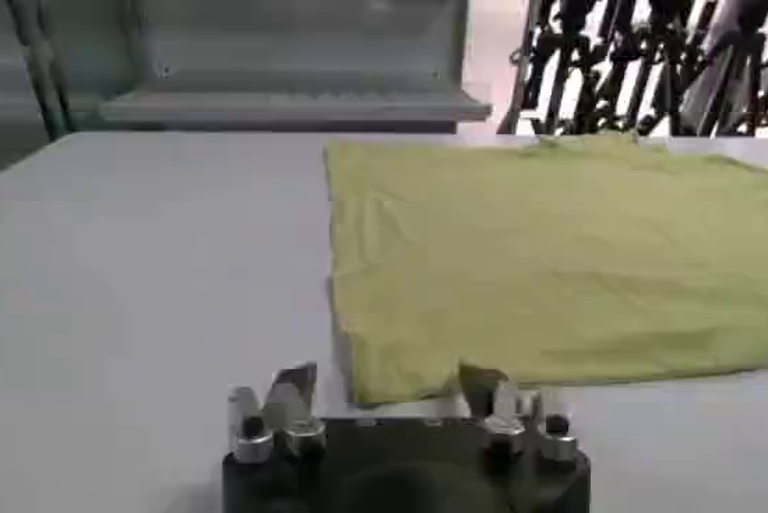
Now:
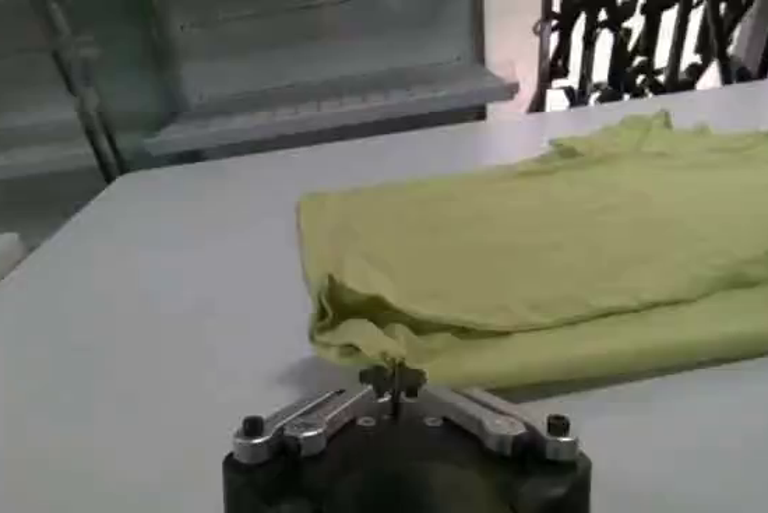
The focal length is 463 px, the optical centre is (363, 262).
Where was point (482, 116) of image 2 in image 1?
[452, 132]
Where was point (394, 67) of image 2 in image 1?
[372, 72]
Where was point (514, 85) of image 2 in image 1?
[488, 107]
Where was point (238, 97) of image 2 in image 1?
[208, 76]
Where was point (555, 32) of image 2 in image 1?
[530, 65]
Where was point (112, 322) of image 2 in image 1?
[45, 285]
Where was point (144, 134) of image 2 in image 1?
[100, 97]
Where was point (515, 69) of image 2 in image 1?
[491, 92]
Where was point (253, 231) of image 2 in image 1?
[217, 208]
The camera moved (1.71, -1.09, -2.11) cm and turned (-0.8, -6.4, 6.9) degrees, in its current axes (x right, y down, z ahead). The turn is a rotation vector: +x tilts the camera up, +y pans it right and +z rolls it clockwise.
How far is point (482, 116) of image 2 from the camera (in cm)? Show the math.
Same point in image 1: (452, 132)
Lens distortion: small
Corrected for the turn = (452, 132) rotated by (0.8, 6.4, -6.9) degrees = (490, 108)
Disparity in x = 490 - 482 = 8 px, too small to triangulate
Estimated depth ≈ 144.3 cm
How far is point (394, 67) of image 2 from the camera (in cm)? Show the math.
Same point in image 1: (372, 72)
Lens distortion: small
Corrected for the turn = (372, 72) rotated by (0.8, 6.4, -6.9) degrees = (400, 60)
Disparity in y = 60 - 67 = -7 px, too small to triangulate
Estimated depth ≈ 138.5 cm
